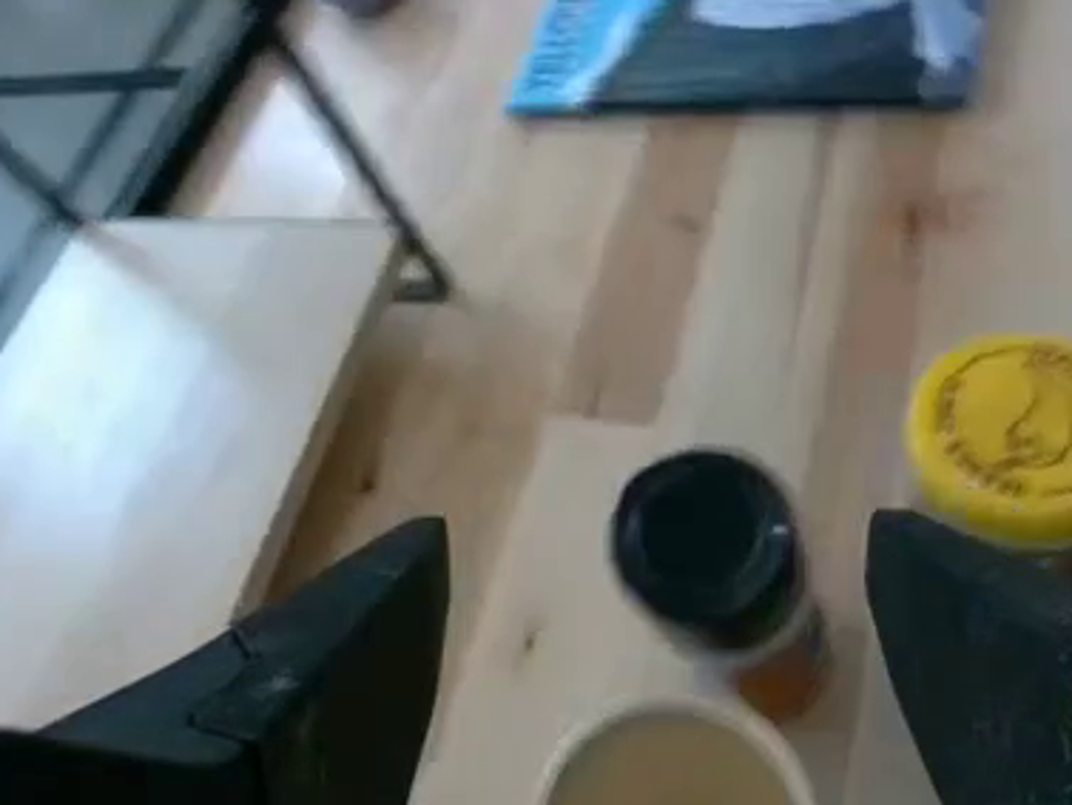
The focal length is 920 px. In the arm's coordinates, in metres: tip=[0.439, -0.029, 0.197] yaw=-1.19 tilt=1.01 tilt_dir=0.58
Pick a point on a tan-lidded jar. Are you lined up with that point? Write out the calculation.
Tan-lidded jar: at (678, 800)
Spot straight below the gripper: (758, 758)
Error right in the image ≈ -0.018 m
Error up in the image ≈ -0.006 m
Image right, in the arm's axes = (cos(yaw), sin(yaw)) = (cos(-1.19), sin(-1.19)) = (0.372, -0.928)
Image up, in the arm's axes = (-sin(yaw), cos(yaw)) = (0.928, 0.372)
Move = error right * image right + error up * image up = -0.018 * (0.372, -0.928) + (-0.006) * (0.928, 0.372) = (-0.012, 0.014) m
Goal = tip + move = (0.439, -0.029) + (-0.012, 0.014) = (0.427, -0.015) m
Length of the move = sqrt((-0.012)^2 + 0.014^2) = 0.018 m
Lined up (within 0.02 m)? 0.018 < 0.02, so yes
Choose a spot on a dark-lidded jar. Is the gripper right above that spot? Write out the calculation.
Dark-lidded jar: at (706, 550)
Spot straight below the gripper: (758, 758)
Error right in the image ≈ -0.007 m
Error up in the image ≈ 0.049 m
Image right, in the arm's axes = (cos(yaw), sin(yaw)) = (cos(-1.19), sin(-1.19)) = (0.372, -0.928)
Image up, in the arm's axes = (-sin(yaw), cos(yaw)) = (0.928, 0.372)
Move = error right * image right + error up * image up = -0.007 * (0.372, -0.928) + 0.049 * (0.928, 0.372) = (0.043, 0.025) m
Goal = tip + move = (0.439, -0.029) + (0.043, 0.025) = (0.482, -0.004) m
Length of the move = sqrt(0.043^2 + 0.025^2) = 0.050 m
Lined up (within 0.02 m)? 0.050 >= 0.02, so no
